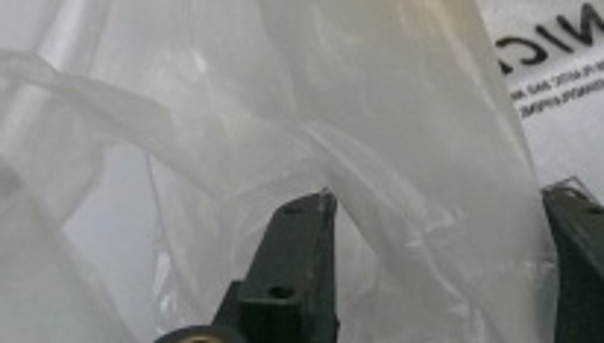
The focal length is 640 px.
Prompt: How far from point (80, 74) is point (247, 180)? Measure in m. Return JSON.
Response: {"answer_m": 0.073}

Prompt: I need to know: is point (590, 203) over 0.2 m from the camera? Return JSON.
Response: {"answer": false}

Prompt: What distance separates point (247, 180) from the camera? Measure in m. Return JSON.
Response: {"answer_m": 0.161}

Prompt: Hey, which is nearer the camera, point (312, 271) or point (523, 318)? Return JSON.
Response: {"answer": "point (312, 271)"}

Prompt: Relative to point (576, 274), how far back does point (80, 74) sit? Measure in m. Return JSON.
Response: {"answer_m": 0.115}

Prompt: please estimate depth for point (183, 36)
Measure in m. Return JSON.
Response: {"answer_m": 0.202}

Prompt: Please give distance of point (590, 203) from point (312, 271). Measure in m. Return JSON.
Response: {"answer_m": 0.051}

